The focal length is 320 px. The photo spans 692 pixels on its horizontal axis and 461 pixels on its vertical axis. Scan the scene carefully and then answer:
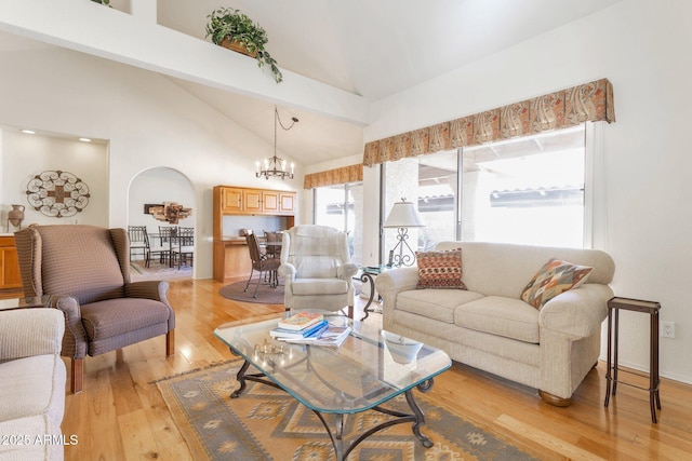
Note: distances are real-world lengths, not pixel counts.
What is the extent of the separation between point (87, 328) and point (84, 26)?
232cm

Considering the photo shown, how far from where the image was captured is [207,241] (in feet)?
21.1

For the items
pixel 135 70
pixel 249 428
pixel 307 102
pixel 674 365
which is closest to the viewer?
pixel 249 428

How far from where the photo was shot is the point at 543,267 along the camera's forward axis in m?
2.46

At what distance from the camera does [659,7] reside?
7.76ft

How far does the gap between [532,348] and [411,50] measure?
127 inches

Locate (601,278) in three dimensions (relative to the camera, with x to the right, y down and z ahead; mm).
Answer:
(1879, 349, 2352)

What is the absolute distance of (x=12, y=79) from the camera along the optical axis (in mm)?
4637

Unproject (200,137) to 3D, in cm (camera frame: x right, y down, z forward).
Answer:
(-288, -184, 635)

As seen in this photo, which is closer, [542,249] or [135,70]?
[542,249]

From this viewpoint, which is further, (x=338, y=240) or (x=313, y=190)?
(x=313, y=190)

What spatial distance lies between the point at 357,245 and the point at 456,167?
135 inches

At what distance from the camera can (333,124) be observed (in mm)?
5711

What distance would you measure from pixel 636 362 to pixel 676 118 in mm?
1842

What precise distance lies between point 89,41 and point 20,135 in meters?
4.84

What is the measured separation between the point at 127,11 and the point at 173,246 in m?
7.09

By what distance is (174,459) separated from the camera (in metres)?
1.47

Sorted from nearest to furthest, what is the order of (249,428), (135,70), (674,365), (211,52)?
(249,428) < (674,365) < (211,52) < (135,70)

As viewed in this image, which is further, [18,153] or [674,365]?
[18,153]

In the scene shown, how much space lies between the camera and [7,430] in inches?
33.6

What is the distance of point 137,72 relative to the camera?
5.62 m

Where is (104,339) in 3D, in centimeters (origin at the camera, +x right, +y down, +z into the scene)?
(-160, 72, 212)

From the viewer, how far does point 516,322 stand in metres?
2.06
